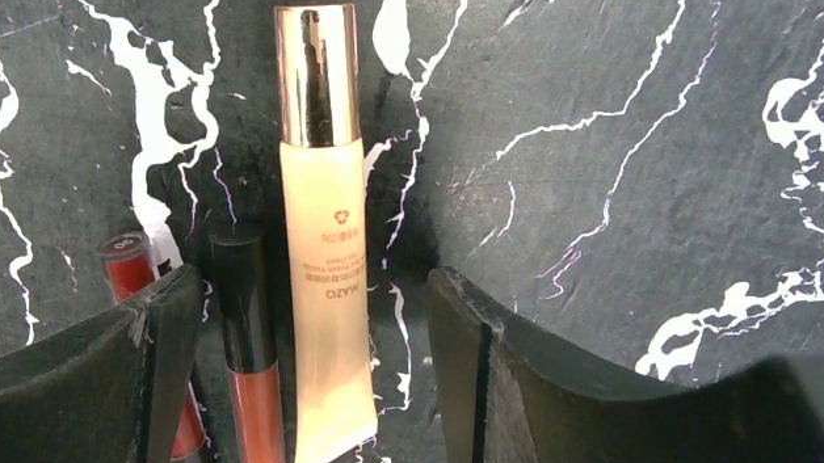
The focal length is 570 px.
sideways move to the red gloss tube at pixel [238, 244]:
Left: 0.7 inches
